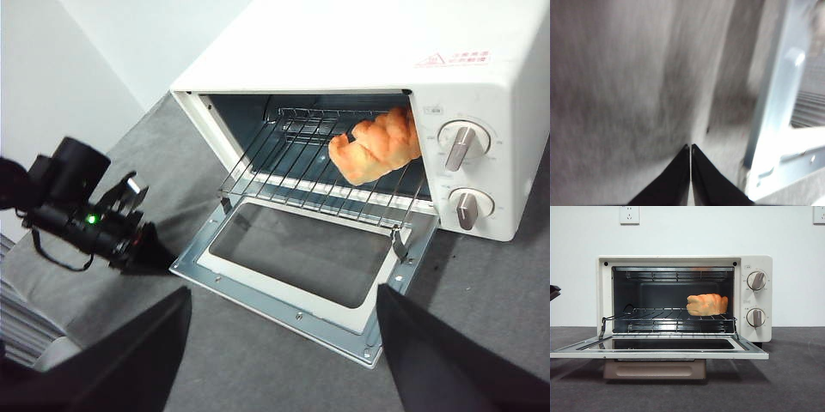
Operator: How far forward is the oven at pixel 344,43, measured from the fingertips along where the gripper points, in inches? Number only.
Robot: 10.8
Operator: Relative to my fingertips, how far to the side is the oven at pixel 344,43, in inches?
Robot: right by 2.2
Operator: How far vertically does the oven at pixel 344,43 sit from the gripper's forward line, in the gripper's own frame, in inches?
Robot: up by 3.2
